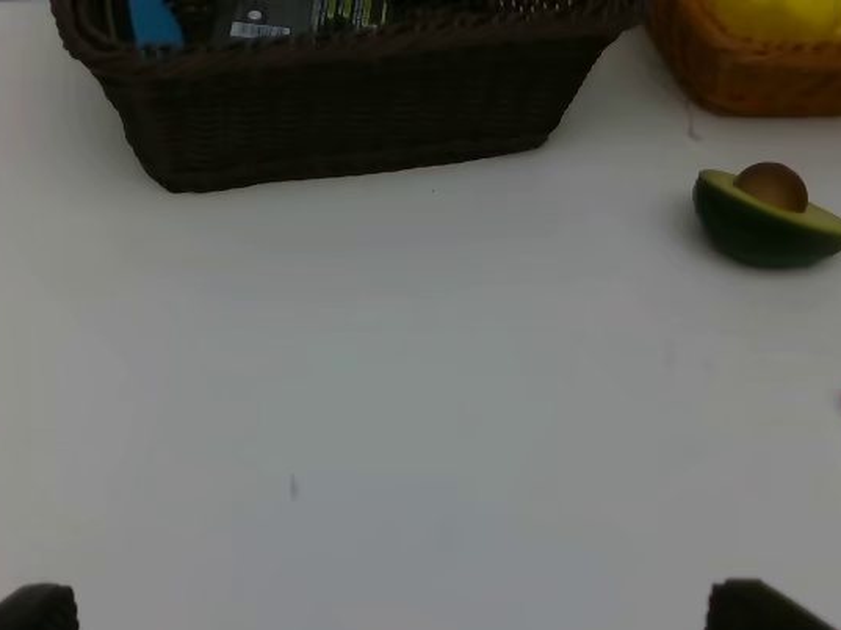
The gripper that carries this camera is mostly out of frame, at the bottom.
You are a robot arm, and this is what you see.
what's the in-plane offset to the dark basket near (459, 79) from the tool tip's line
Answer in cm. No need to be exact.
5 right, 3 up

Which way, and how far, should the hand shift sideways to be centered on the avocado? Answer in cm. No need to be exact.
21 right

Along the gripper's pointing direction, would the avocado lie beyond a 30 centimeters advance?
Yep

